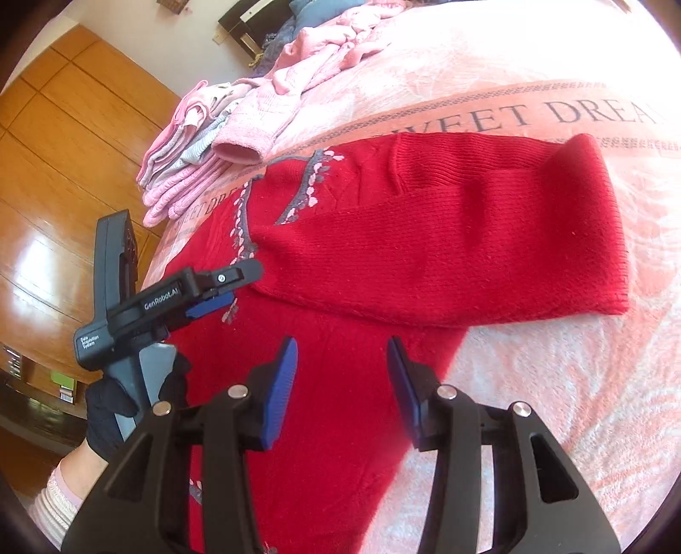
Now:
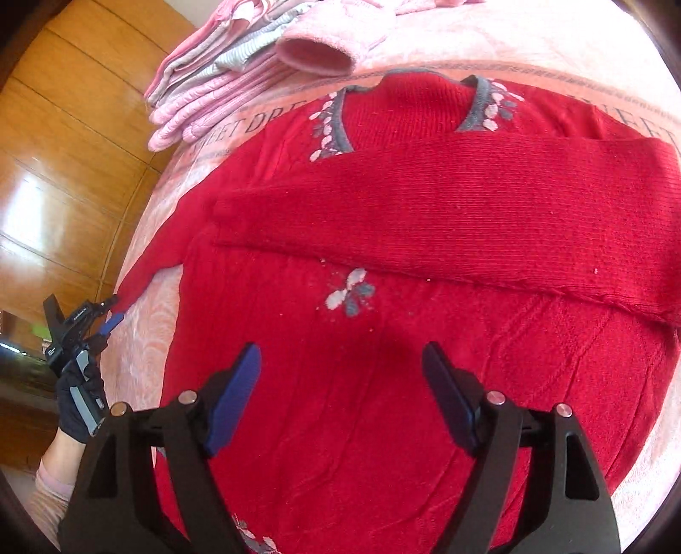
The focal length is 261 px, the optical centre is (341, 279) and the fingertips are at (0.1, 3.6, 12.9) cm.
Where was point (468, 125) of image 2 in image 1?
[298, 196]
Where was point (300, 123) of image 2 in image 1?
[229, 208]
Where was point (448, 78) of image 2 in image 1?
[301, 158]
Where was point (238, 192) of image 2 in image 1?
[198, 262]
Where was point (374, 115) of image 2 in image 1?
[261, 199]
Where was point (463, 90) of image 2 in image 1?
[301, 168]
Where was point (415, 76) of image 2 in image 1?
[278, 166]
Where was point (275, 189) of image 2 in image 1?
[215, 260]
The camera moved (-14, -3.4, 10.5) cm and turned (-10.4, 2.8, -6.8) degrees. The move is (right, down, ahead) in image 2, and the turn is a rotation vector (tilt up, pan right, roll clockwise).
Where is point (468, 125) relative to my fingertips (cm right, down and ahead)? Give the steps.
Match in image 1: (298, 196)
Lens distortion: too large to triangulate
Depth ≈ 14.9 cm
Right of the camera ≈ 9.2 cm
Down from the camera ≈ -11.1 cm
From the fingertips = (right, down, depth) − fingertips = (9.2, -11.1, 14.9) − (0.1, 3.6, 12.9) = (9.1, -14.7, 2.0) cm
Between the fingers? no
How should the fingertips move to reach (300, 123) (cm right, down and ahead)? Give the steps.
Match in image 1: (229, 208)
Lens distortion: too large to triangulate
Depth ≈ 24.9 cm
Right of the camera ≈ -4.5 cm
Down from the camera ≈ -17.1 cm
From the fingertips = (right, down, depth) − fingertips = (-4.5, -17.1, 24.9) − (0.1, 3.6, 12.9) = (-4.6, -20.7, 12.0) cm
Between the fingers? no
